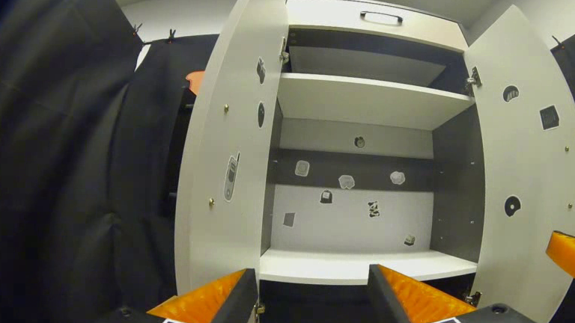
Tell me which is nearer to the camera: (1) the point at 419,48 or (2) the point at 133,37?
(1) the point at 419,48

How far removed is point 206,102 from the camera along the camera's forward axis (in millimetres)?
182

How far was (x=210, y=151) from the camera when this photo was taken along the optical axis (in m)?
0.189

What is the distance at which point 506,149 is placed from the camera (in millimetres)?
331

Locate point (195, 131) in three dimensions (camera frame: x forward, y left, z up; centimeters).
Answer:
(17.4, 7.1, 2.6)

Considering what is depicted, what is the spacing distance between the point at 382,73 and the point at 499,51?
16.72 inches

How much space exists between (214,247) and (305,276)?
0.881 feet

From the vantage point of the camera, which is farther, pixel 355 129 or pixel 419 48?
pixel 355 129

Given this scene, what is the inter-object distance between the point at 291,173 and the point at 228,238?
501 mm

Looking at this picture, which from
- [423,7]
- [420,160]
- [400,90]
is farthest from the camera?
[423,7]

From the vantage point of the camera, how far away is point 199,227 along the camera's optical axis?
16.9 cm

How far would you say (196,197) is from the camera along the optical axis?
0.549 feet

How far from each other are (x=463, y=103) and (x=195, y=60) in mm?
1113

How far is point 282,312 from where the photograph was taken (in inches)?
21.94

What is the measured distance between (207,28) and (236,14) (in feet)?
3.785

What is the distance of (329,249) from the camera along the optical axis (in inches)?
27.24

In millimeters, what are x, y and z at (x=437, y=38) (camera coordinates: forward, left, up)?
(480, -402, 391)

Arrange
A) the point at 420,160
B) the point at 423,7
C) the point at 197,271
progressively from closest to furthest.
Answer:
the point at 197,271 → the point at 420,160 → the point at 423,7

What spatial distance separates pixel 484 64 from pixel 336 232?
68.1 centimetres

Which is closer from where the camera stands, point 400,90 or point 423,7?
point 400,90

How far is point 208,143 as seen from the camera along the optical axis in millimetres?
187

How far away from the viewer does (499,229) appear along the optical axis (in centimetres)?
32.5

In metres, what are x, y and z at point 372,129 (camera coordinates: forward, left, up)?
(0.723, -0.270, 0.116)
